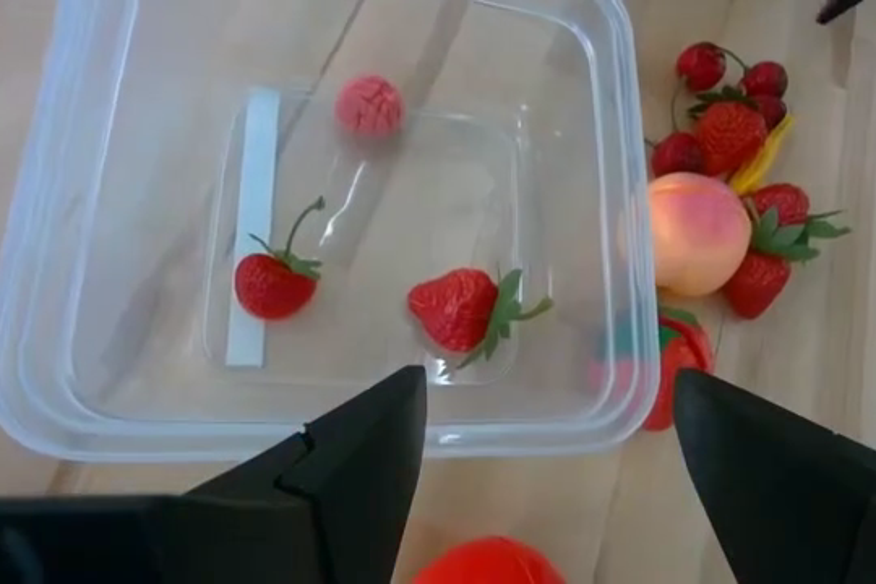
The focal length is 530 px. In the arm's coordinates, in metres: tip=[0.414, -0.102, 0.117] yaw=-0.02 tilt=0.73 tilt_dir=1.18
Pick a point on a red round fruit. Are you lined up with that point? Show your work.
Red round fruit: pixel (764, 81)
Going straight down, the gripper lands at: (495, 409)
Gap right in the image ≈ 0.155 m
Gap up in the image ≈ 0.178 m
Image right, in the arm's axes = (cos(yaw), sin(yaw)) = (cos(-0.02), sin(-0.02)) = (1.000, -0.020)
Image up, in the arm's axes = (-sin(yaw), cos(yaw)) = (0.020, 1.000)
Move = gap right * image right + gap up * image up = 0.155 * (1.000, -0.020) + 0.178 * (0.020, 1.000) = (0.159, 0.175) m
Goal = tip + move = (0.414, -0.102) + (0.159, 0.175) = (0.573, 0.073) m
Distance to move = sqrt(0.159^2 + 0.175^2) = 0.236 m
Lined up (within 0.02 m)? 0.236 >= 0.02, so no
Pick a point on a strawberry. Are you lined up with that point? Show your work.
Strawberry: pixel (464, 307)
Going straight down, the gripper lands at: (495, 409)
Gap right in the image ≈ -0.002 m
Gap up in the image ≈ 0.040 m
Image right, in the arm's axes = (cos(yaw), sin(yaw)) = (cos(-0.02), sin(-0.02)) = (1.000, -0.020)
Image up, in the arm's axes = (-sin(yaw), cos(yaw)) = (0.020, 1.000)
Move = gap right * image right + gap up * image up = -0.002 * (1.000, -0.020) + 0.040 * (0.020, 1.000) = (-0.001, 0.040) m
Goal = tip + move = (0.414, -0.102) + (-0.001, 0.040) = (0.413, -0.062) m
Distance to move = sqrt((-0.001)^2 + 0.040^2) = 0.040 m
Lined up (within 0.02 m)? 0.040 >= 0.02, so no
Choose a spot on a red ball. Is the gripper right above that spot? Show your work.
Red ball: pixel (493, 560)
Going straight down, the gripper lands at: (495, 409)
Gap right in the image ≈ 0.009 m
Gap up in the image ≈ -0.043 m
Image right, in the arm's axes = (cos(yaw), sin(yaw)) = (cos(-0.02), sin(-0.02)) = (1.000, -0.020)
Image up, in the arm's axes = (-sin(yaw), cos(yaw)) = (0.020, 1.000)
Move = gap right * image right + gap up * image up = 0.009 * (1.000, -0.020) + (-0.043) * (0.020, 1.000) = (0.008, -0.043) m
Goal = tip + move = (0.414, -0.102) + (0.008, -0.043) = (0.422, -0.145) m
Distance to move = sqrt(0.008^2 + (-0.043)^2) = 0.044 m
Lined up (within 0.02 m)? 0.044 >= 0.02, so no
